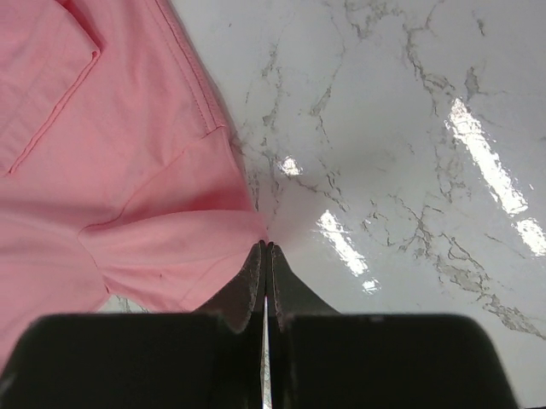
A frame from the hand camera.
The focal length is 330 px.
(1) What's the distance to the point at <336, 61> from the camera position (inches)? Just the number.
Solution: 6.2
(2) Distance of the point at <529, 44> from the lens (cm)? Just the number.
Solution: 13.0
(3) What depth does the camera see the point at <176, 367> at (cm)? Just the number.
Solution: 3.1
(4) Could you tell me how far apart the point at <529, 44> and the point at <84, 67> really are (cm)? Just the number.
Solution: 24.0
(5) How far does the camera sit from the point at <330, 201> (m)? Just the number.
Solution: 0.184
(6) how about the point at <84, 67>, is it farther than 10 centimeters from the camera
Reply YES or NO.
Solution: YES
